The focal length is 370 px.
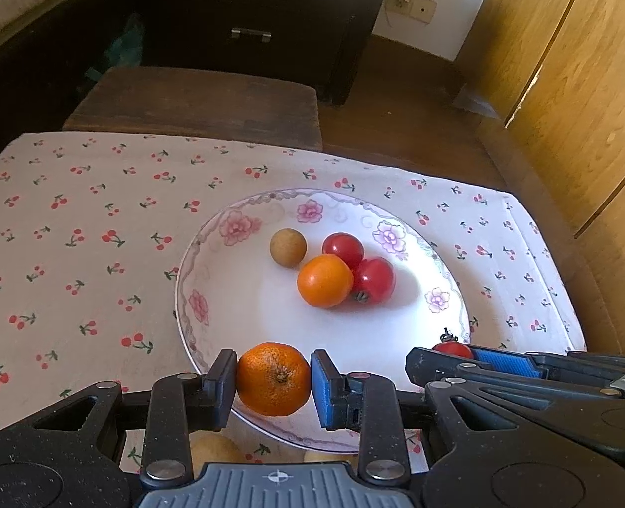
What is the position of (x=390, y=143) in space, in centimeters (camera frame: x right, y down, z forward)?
(20.0, -27.8, 89.9)

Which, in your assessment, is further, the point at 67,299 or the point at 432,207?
the point at 432,207

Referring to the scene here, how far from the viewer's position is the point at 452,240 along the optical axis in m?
0.333

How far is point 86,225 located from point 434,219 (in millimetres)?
305

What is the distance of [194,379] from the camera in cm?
10.5

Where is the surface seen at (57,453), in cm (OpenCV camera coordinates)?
(-4.9, 3.9, 5.3)

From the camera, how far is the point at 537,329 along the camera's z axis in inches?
11.36

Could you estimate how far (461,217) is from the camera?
358 mm

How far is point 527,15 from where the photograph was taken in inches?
30.62

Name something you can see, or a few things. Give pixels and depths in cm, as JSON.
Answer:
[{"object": "mandarin", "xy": [273, 379], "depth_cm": 13.5}, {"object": "plate", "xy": [407, 335], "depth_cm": 24.5}]

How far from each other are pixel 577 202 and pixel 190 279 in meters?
0.832

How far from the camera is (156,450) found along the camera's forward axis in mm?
62

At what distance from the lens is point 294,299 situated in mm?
244

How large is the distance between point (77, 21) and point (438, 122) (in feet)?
3.253

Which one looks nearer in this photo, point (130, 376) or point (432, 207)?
point (130, 376)

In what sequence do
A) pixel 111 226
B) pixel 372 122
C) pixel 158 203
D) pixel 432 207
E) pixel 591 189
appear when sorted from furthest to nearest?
pixel 372 122 > pixel 591 189 > pixel 432 207 > pixel 158 203 > pixel 111 226

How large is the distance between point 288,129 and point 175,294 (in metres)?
0.249

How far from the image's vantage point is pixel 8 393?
150 mm
